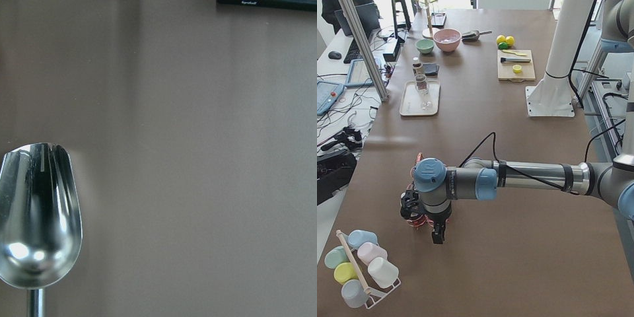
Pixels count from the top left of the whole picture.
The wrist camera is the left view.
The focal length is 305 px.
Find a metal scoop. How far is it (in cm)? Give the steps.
Pixel: (35, 224)
Edges: (25, 289), (49, 144)
Apparent span = sqrt((49 - 25)^2 + (289 - 144)^2) = 147 px
Real span ≈ 14.9 cm
Depth = focal length * real span / apparent span = 305 * 14.9 / 147 = 30.9 cm
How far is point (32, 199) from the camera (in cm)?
32.3
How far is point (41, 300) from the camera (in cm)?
30.7
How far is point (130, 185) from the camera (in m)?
0.344
